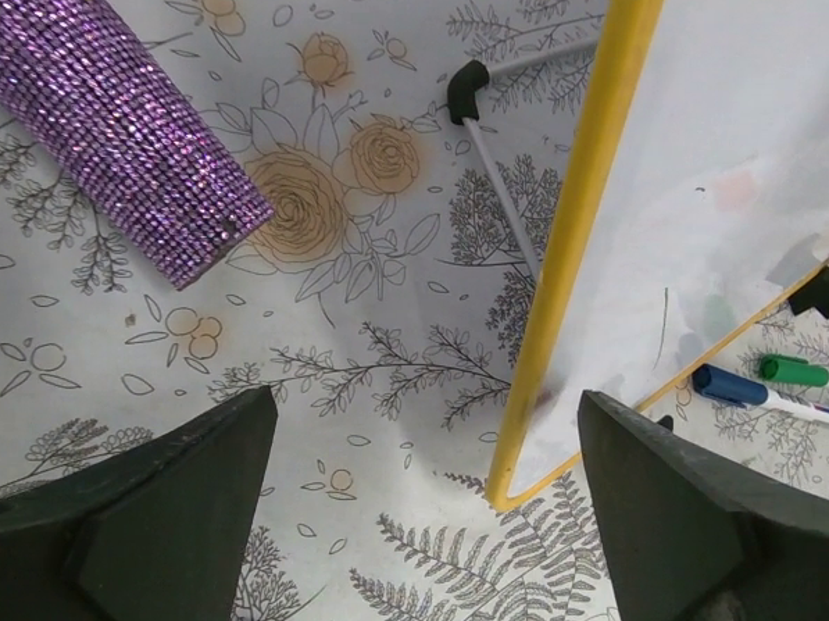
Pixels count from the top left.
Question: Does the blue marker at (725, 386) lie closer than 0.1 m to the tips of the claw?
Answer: No.

